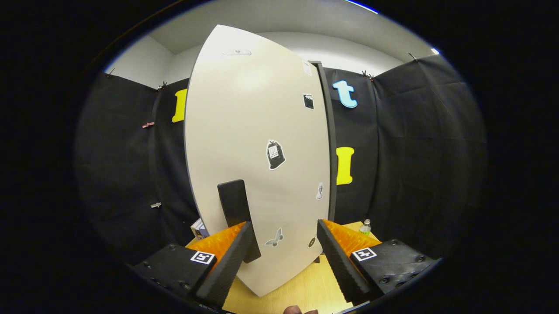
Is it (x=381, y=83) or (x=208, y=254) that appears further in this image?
(x=381, y=83)

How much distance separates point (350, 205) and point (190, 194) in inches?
46.69

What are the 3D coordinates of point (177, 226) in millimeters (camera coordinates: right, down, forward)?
(-757, 528, 709)

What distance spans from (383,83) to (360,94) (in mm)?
269

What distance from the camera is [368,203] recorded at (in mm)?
1025

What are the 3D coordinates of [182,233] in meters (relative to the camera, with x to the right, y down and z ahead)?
(-0.729, 0.593, 0.715)

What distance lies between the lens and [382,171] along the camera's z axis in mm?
943

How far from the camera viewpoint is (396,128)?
0.773 metres

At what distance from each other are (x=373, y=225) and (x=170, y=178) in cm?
167.1

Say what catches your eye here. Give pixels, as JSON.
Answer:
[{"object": "flat black handle", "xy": [235, 203]}, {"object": "small clear bottle", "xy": [365, 226]}, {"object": "light wooden tabletop", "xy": [305, 285]}]

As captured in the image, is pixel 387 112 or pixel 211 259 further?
pixel 387 112

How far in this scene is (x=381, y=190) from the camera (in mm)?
949

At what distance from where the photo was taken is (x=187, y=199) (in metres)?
0.781

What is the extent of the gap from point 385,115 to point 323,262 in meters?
1.198

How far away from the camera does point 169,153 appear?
0.726 m

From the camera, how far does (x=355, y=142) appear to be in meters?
0.951

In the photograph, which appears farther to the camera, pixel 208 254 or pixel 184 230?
pixel 184 230

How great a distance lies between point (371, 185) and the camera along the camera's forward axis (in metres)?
1.002
